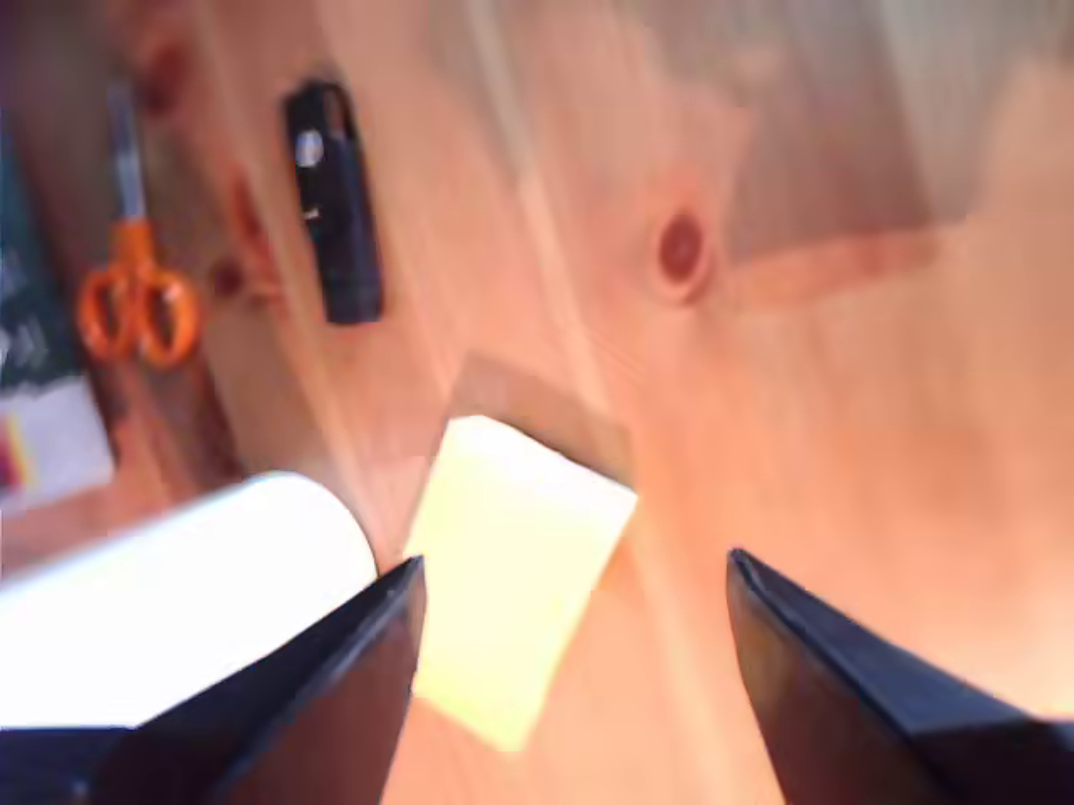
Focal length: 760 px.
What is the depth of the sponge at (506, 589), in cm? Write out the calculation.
Actual span ≈ 5.6 cm
Opposite edges: (406, 543), (577, 622)
Apparent span = √((577 - 406)² + (622 - 543)²) = 188 px
Depth = focal length · actual span / apparent span = 760 · 5.6 / 188 = 22.6 cm
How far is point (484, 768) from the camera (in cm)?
26.9
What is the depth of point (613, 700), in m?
0.24
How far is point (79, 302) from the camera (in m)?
0.30
